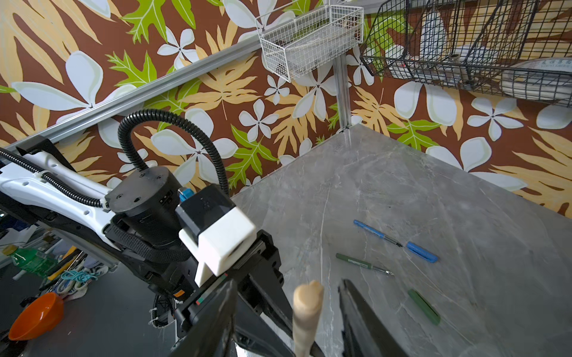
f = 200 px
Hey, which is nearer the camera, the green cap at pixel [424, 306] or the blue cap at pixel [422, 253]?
The green cap
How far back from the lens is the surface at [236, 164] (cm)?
About 77.6cm
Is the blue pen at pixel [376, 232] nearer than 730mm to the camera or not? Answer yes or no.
Yes
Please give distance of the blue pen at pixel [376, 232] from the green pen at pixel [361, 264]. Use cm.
About 8.7cm
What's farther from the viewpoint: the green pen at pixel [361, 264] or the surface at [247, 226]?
The green pen at pixel [361, 264]
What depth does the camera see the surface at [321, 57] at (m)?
About 0.561m
